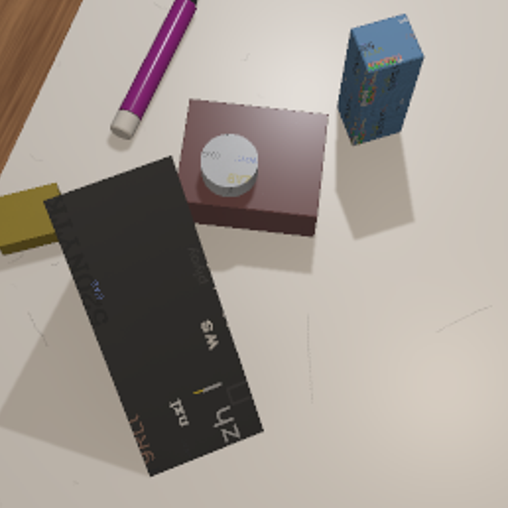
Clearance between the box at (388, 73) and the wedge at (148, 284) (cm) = 11 cm
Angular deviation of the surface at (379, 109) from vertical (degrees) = 0°
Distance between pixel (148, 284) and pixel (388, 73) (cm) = 16 cm
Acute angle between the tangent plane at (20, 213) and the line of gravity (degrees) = 90°
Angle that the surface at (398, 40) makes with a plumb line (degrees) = 90°
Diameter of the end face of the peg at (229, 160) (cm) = 3 cm
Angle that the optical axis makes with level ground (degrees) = 72°
